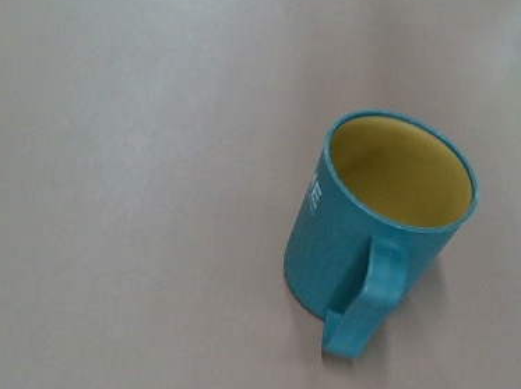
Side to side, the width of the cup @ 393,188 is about 3 inches.
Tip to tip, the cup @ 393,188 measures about 5 inches.
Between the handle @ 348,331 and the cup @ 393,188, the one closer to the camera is the handle.
